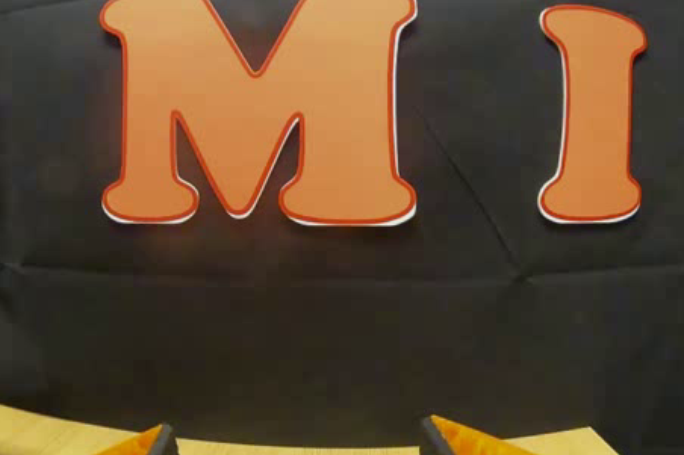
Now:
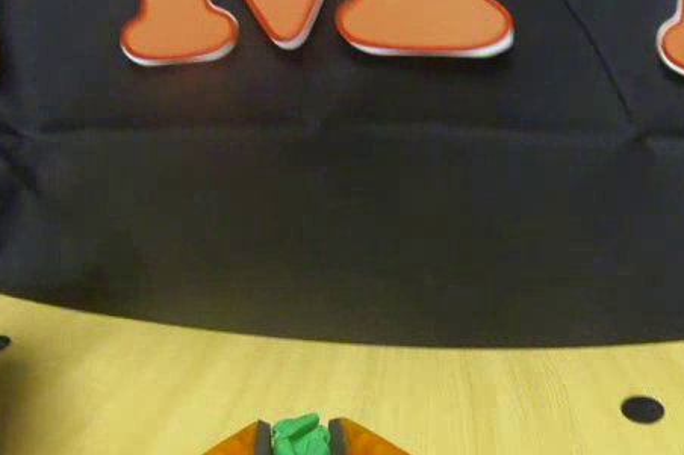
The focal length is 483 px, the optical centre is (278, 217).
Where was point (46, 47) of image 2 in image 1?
[31, 190]
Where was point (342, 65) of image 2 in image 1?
[281, 230]
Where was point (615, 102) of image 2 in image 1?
[502, 251]
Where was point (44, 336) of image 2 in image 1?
[12, 434]
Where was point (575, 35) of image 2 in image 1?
[470, 201]
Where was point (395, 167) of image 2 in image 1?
[320, 310]
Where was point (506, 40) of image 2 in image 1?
[410, 212]
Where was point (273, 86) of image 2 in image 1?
[224, 245]
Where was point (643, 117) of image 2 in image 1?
[525, 261]
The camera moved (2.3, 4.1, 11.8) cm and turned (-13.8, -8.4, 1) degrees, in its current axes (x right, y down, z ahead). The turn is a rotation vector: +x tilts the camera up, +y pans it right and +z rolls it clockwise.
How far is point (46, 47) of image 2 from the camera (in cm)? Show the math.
Match in image 1: (31, 190)
Lens distortion: too large to triangulate
Depth ~ 47.1 cm
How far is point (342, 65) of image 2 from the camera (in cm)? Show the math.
Match in image 1: (281, 230)
Lens distortion: too large to triangulate
Depth ~ 41.5 cm
